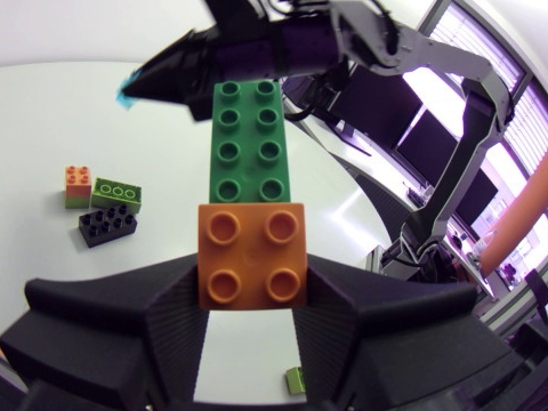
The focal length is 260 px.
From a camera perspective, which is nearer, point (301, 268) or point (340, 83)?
point (301, 268)

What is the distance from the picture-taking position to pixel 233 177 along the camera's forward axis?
0.308 ft

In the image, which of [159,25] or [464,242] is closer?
[159,25]

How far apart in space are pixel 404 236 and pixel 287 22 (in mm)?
439

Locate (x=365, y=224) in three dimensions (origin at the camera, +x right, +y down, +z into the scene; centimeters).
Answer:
(26.0, 5.5, 70.0)

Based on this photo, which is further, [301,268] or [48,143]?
[48,143]

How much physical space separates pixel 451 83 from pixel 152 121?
257.7 cm

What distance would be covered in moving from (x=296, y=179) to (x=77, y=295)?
0.615 m

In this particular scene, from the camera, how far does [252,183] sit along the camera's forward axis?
0.309ft

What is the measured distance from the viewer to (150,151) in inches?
15.62

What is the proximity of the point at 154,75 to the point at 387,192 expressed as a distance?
1.282 meters

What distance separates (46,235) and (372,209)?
0.851 metres

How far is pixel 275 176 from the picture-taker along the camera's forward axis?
9.6cm

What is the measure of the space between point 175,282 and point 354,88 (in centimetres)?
137.5

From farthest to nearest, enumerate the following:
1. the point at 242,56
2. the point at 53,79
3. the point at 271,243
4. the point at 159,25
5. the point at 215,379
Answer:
the point at 159,25
the point at 53,79
the point at 215,379
the point at 242,56
the point at 271,243

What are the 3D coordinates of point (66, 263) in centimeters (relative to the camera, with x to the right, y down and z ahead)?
(-20.3, 6.3, 19.3)

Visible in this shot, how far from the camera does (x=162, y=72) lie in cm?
17.4

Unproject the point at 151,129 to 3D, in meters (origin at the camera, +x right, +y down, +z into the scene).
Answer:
(-0.234, -0.144, 0.442)

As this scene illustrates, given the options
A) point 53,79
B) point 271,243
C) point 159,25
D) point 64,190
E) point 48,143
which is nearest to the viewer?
point 271,243

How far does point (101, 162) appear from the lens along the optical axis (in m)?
0.310

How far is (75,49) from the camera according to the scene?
0.443 metres

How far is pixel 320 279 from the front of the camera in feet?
0.235

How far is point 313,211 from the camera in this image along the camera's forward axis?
57.2 centimetres
